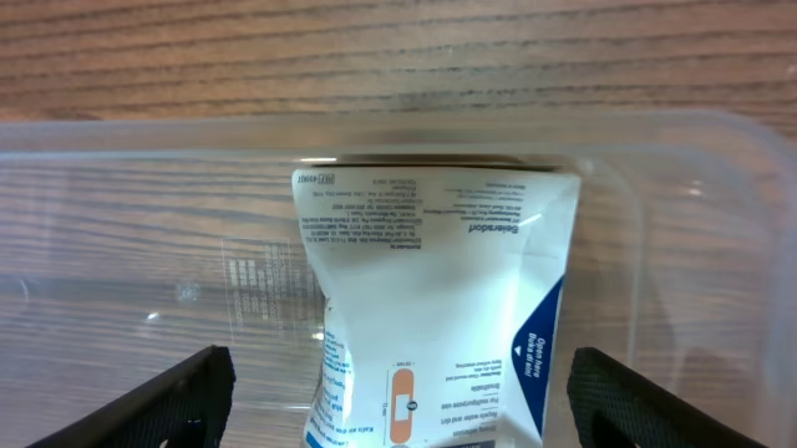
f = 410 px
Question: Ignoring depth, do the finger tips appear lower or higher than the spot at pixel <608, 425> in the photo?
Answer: In the photo, the finger tips appear higher than the spot at pixel <608, 425>.

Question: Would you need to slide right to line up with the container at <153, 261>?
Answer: No

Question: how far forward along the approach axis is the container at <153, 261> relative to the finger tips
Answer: I'd say 8.1 cm.

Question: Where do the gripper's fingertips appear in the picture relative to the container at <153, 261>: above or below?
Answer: In the picture, the gripper's fingertips are below the container at <153, 261>.

